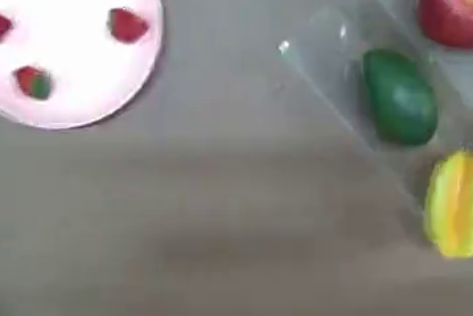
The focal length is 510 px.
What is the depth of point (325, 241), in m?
0.561
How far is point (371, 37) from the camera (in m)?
0.514
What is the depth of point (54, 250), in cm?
54.0
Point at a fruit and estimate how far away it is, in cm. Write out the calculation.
Position in the image: (400, 97)
Opposite edges: (389, 51), (412, 144)
Size in pixels = sqrt((412 - 389)^2 + (144 - 51)^2) = 96 px
Physical size ≈ 8.6 cm
Depth = focal length * physical size / size in pixels = 510 * 8.6 / 96 = 45.7 cm
